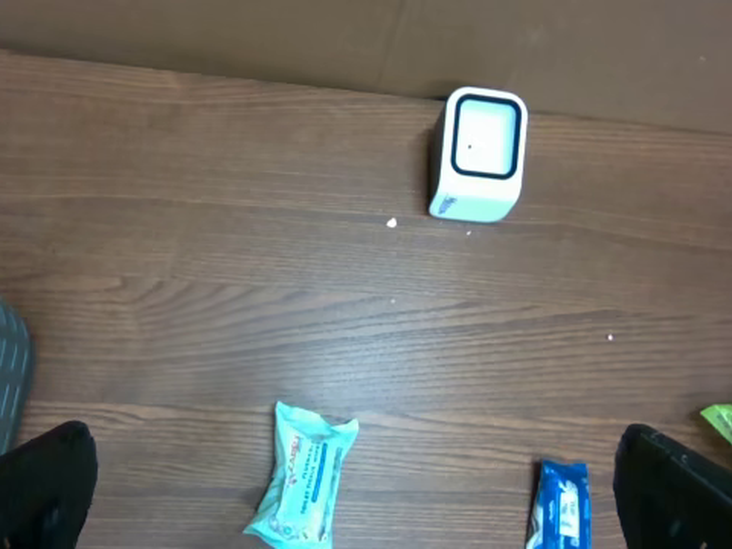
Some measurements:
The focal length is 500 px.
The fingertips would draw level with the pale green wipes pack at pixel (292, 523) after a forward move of 0.212 m.
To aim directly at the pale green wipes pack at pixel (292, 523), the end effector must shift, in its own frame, down.
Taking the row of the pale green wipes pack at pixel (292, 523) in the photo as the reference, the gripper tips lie above it.
